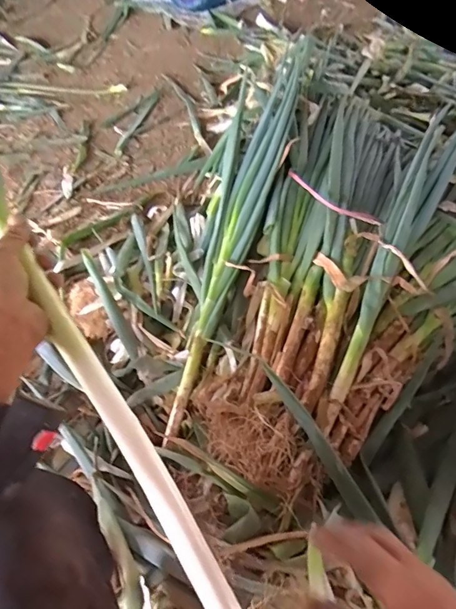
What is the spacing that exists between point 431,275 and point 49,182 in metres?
1.209

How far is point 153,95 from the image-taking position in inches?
69.85

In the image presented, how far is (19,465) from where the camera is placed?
0.278 m

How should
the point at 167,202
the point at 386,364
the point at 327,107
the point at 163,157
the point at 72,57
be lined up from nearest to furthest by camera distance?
the point at 386,364 < the point at 327,107 < the point at 167,202 < the point at 163,157 < the point at 72,57

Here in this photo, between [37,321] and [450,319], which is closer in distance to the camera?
[37,321]

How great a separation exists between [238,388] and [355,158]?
0.646 meters

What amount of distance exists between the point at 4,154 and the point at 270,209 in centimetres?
112.1

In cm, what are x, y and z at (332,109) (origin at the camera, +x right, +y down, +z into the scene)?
(28.5, -53.3, 114.9)

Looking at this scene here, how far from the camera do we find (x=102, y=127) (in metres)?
1.642

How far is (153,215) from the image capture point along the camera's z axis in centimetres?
126.8

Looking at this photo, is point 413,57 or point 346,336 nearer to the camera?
point 346,336

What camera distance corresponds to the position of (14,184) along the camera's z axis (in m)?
1.382

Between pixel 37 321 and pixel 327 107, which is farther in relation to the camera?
pixel 327 107

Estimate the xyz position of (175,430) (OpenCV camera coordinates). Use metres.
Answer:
(-0.099, 0.240, 0.800)

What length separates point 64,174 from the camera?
1430 mm

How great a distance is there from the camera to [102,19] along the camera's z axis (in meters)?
2.369

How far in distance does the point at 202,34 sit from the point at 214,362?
1991 millimetres

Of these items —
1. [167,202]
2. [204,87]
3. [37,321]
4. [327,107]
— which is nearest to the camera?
[37,321]

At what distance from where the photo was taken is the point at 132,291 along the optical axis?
98.4 cm

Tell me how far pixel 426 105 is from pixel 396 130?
1.426 feet

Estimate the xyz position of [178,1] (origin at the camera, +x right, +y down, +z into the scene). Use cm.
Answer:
(-27.8, -169.2, 234.4)

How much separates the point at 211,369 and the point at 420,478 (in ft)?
1.394

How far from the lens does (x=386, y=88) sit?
62.28 inches
